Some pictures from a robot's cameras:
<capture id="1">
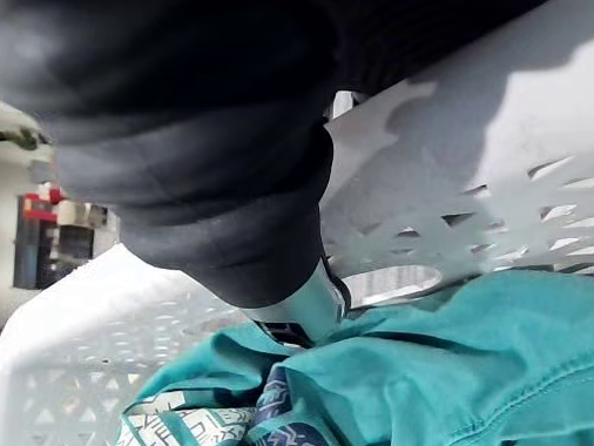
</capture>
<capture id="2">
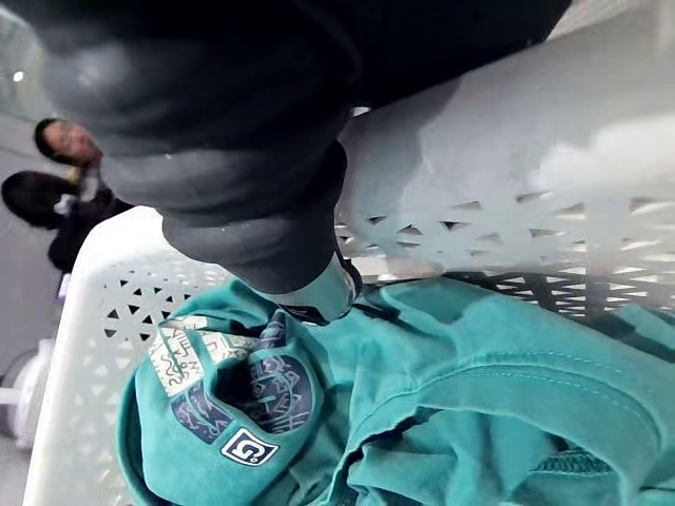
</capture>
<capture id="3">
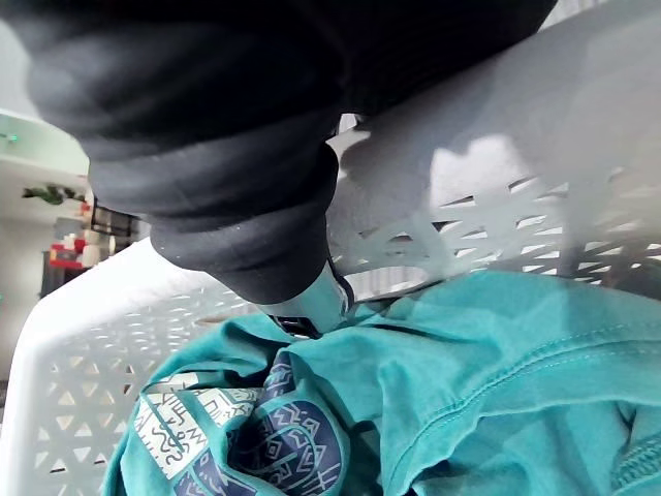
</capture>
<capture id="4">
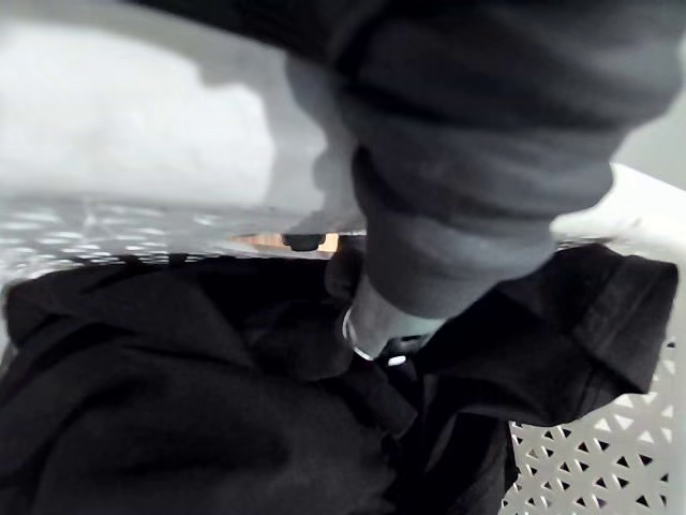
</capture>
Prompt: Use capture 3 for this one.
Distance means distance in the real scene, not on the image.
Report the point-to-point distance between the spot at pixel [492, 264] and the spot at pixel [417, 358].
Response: About 4.5 centimeters, straight-line.

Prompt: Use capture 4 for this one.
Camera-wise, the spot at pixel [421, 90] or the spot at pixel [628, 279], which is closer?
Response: It looks like the spot at pixel [421, 90] is nearer.

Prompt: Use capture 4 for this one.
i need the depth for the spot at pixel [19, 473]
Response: It's 10.5 centimeters away.

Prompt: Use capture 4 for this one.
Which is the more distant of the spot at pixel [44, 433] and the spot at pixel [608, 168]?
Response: The spot at pixel [44, 433] is the farther one.

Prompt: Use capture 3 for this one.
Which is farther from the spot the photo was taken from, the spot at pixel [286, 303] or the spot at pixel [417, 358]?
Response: That would be the spot at pixel [417, 358].

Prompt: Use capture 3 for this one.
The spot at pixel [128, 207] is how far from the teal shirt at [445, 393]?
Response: I'd say 11.5 centimeters.

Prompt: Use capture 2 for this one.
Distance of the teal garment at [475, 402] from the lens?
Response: Looks like 11.4 centimeters.

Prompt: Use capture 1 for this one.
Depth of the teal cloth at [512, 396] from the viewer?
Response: I'd say 10.4 centimeters.

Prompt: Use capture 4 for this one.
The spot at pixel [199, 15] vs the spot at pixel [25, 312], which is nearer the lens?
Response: The closer one is the spot at pixel [199, 15].

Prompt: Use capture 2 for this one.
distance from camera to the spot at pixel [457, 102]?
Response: The spot at pixel [457, 102] sits about 6.6 centimeters away.

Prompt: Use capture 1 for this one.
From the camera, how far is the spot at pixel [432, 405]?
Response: The depth is 11.8 centimeters.

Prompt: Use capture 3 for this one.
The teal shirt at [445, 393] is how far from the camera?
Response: It's roughly 11.5 centimeters from the lens.

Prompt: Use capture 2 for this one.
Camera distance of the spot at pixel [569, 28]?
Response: It's roughly 8.7 centimeters from the lens.

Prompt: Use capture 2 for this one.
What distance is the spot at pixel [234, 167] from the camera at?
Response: I'd estimate 5.8 centimeters.

